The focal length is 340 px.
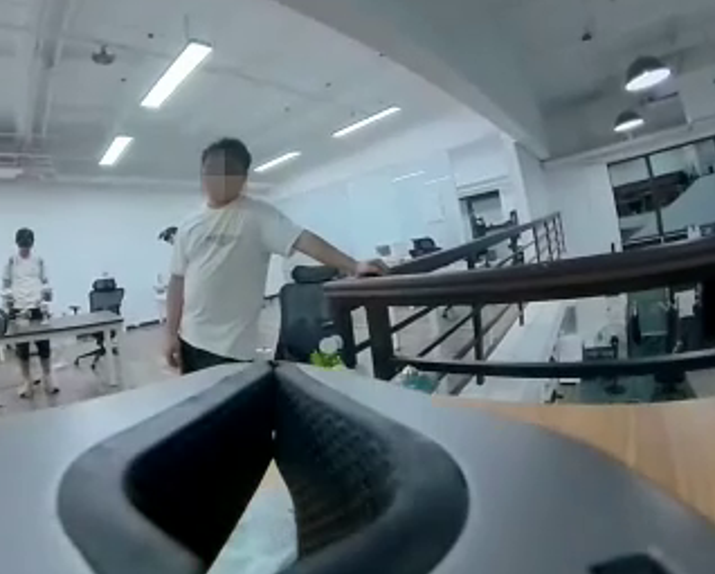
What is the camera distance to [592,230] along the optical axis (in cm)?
607.4

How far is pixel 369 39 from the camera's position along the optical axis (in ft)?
4.800

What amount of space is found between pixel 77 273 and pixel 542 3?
24.100ft

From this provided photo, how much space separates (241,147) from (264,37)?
2.773 metres

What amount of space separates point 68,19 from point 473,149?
5629 mm

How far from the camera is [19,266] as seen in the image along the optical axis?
234.8 cm

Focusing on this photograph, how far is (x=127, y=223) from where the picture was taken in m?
4.539

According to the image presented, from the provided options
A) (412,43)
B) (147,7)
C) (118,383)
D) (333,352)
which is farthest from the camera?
(118,383)

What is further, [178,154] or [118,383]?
[178,154]

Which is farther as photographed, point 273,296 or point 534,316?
point 273,296

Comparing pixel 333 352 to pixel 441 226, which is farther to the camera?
pixel 441 226

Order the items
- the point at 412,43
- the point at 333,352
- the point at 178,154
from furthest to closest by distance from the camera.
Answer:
the point at 178,154 > the point at 412,43 > the point at 333,352

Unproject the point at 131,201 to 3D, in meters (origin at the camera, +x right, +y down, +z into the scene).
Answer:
(-3.650, -1.251, 4.563)

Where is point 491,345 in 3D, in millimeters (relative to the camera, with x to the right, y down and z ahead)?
(940, 428, 2454)

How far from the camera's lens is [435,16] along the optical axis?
1841 mm

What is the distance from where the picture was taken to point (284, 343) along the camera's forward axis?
2184 mm

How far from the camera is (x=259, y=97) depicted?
437.5 centimetres

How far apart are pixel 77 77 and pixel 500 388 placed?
5114mm

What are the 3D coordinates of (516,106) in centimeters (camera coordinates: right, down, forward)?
(197.1, -198.8, 356.0)

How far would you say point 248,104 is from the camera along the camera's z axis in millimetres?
4504

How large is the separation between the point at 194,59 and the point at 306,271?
1944mm

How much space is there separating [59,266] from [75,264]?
245 mm

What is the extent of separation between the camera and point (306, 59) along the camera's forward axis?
366.0 centimetres
